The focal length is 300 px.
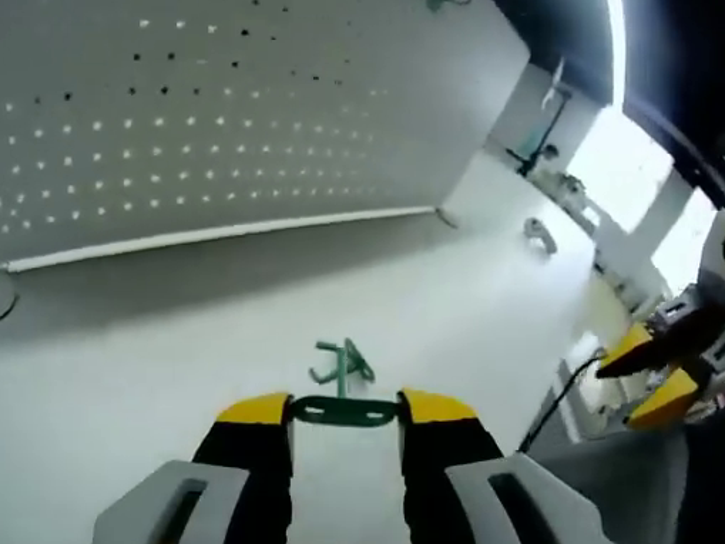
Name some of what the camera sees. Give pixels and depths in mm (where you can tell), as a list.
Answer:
- small metal hook [539, 234]: 753 mm
- white table [94, 373]: 143 mm
- dark ring [2, 309]
- white perforated mounting board [208, 89]: 177 mm

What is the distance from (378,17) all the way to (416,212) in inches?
14.38

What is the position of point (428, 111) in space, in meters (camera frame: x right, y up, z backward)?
(0.090, 0.209, -0.354)

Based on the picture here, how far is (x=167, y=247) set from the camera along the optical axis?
253mm

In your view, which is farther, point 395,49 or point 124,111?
point 395,49

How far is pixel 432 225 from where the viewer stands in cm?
52.8

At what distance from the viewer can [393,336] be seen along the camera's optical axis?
0.986 feet

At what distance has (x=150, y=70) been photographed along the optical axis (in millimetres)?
135

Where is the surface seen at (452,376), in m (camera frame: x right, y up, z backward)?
(0.094, -0.109, -0.292)

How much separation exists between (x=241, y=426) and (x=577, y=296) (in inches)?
31.44

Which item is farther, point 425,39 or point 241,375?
point 425,39

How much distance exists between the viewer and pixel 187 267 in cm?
25.0

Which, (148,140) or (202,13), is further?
(148,140)

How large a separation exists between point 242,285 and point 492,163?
154.8 cm

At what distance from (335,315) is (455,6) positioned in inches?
14.62

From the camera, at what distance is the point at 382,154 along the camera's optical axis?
1.198 feet

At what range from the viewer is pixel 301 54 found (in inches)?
7.89

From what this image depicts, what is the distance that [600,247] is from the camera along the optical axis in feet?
12.039
